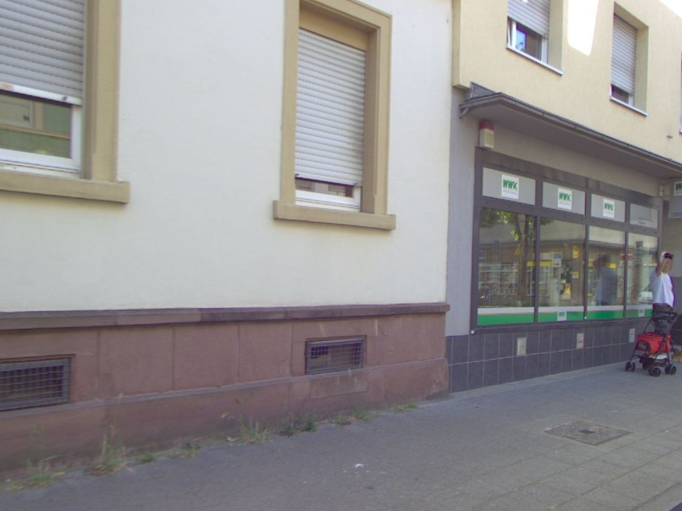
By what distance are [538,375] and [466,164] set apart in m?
3.04

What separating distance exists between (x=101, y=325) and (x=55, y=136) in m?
1.55

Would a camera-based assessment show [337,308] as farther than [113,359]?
Yes

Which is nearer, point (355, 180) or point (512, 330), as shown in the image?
point (355, 180)

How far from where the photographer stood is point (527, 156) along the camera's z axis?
801 centimetres

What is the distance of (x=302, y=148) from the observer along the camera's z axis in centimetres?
559

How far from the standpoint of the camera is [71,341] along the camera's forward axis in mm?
3881

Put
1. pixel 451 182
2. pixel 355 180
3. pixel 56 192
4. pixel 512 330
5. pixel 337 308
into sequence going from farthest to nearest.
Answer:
pixel 512 330, pixel 451 182, pixel 355 180, pixel 337 308, pixel 56 192

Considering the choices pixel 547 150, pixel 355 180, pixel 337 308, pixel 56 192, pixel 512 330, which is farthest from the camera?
pixel 547 150

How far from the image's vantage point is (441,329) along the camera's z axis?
6647 millimetres

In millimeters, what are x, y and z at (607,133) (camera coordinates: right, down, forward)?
(4052, -1781, 9284)

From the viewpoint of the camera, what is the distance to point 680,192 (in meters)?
11.0

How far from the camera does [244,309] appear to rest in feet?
15.8

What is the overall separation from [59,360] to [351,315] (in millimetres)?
2734

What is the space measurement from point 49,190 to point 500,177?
549cm

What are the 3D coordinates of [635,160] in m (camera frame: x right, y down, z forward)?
(4.77, -1.48, 9.90)

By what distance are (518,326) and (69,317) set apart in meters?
5.80

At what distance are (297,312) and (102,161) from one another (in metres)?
2.03

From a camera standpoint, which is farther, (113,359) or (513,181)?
(513,181)

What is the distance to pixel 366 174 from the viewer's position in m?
6.13

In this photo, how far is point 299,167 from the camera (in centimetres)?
555

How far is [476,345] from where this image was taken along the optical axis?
7215 mm

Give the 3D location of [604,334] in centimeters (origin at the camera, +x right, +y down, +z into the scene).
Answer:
(422, 124, 961)
